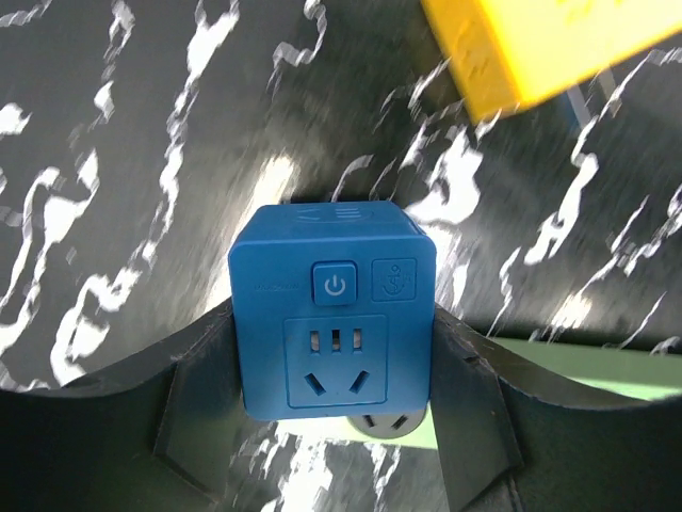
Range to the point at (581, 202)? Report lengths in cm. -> 19.1 centimeters
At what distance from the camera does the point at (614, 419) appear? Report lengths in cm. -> 4.6 centimeters
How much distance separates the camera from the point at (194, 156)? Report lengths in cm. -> 19.1 centimeters
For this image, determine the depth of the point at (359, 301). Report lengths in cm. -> 12.1 centimeters
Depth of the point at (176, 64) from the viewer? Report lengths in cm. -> 18.3 centimeters
